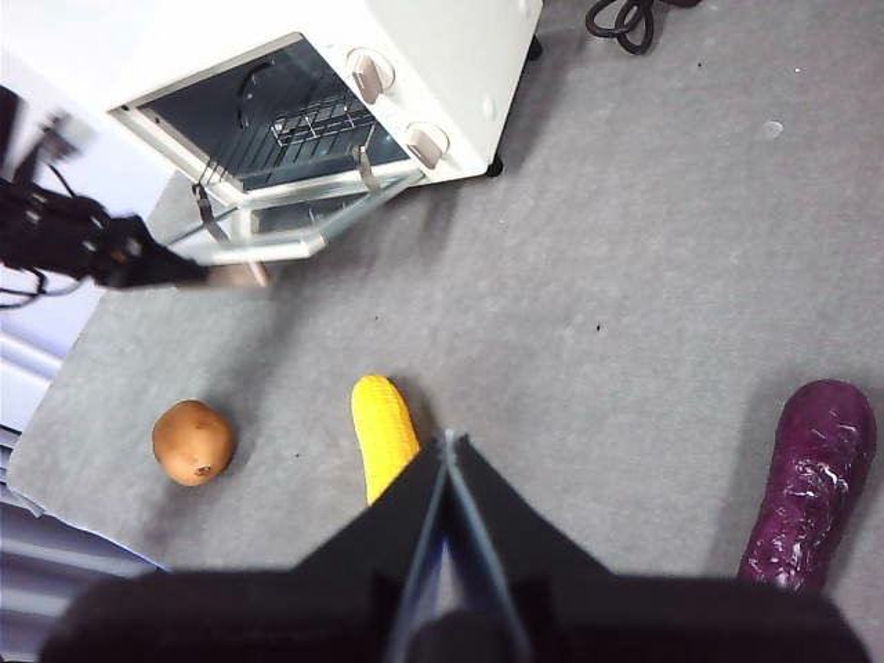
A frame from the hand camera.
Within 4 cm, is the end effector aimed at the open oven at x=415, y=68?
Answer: nope
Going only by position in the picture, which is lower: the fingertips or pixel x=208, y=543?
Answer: pixel x=208, y=543
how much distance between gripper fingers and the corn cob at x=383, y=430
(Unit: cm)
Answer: 32.3
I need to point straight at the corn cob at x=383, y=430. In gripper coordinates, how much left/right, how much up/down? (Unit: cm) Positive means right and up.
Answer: [-5.0, -15.8]
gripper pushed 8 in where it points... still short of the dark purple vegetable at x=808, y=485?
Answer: nope
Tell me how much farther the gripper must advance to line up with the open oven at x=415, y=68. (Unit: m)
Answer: 0.372
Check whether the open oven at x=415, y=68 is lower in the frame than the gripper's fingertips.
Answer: nope
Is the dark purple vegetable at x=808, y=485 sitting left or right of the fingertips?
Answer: right
